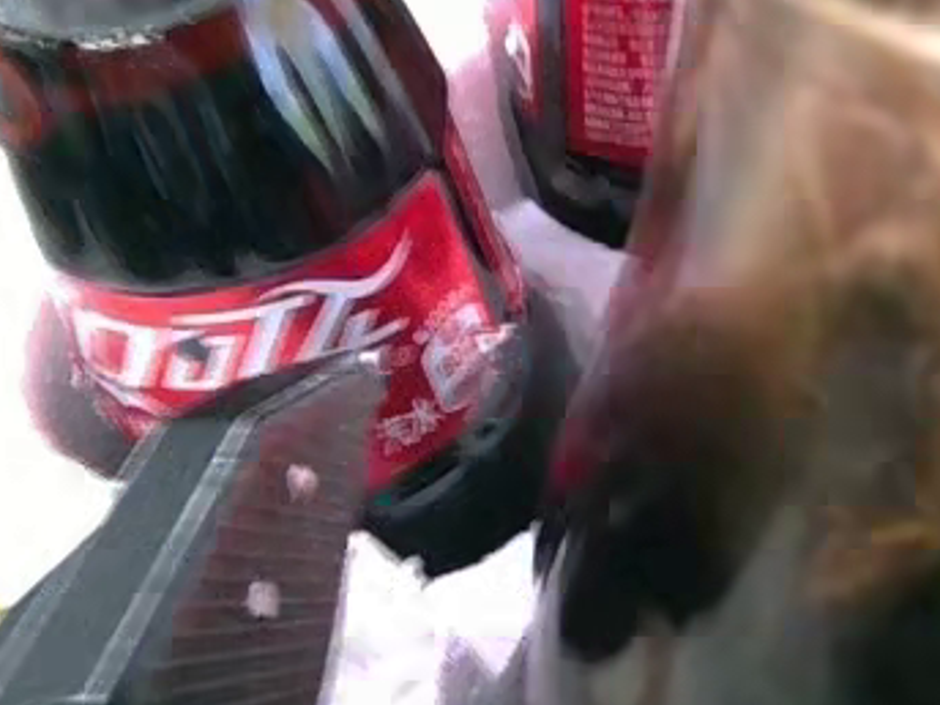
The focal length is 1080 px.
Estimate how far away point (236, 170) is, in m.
0.117
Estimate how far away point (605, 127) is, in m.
0.171
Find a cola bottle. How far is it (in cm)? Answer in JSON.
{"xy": [217, 86], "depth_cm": 11.2}
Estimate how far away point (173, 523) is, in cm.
6.7
